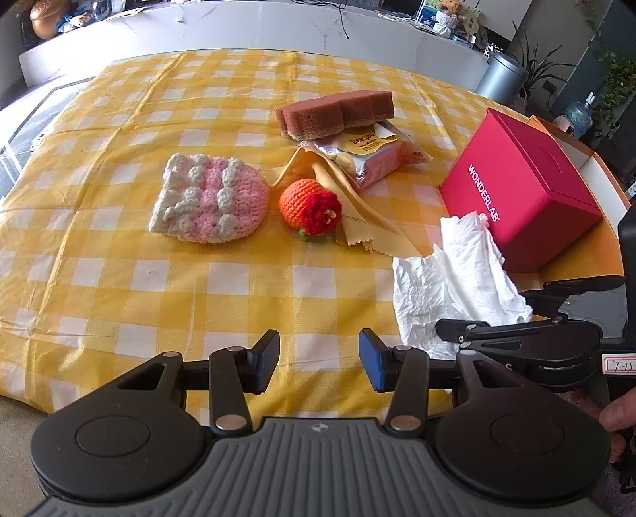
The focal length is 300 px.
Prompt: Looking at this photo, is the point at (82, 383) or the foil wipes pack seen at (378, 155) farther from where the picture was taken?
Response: the foil wipes pack seen at (378, 155)

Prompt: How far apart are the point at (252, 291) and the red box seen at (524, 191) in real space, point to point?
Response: 23.1 cm

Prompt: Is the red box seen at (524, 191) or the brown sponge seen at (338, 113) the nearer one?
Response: the red box

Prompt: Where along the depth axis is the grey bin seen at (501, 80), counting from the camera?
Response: 127.5 cm

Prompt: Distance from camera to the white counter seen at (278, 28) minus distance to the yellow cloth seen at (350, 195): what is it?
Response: 95.0 cm

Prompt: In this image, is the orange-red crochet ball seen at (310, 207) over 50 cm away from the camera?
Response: nope

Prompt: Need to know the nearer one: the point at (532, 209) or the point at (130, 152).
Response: the point at (532, 209)

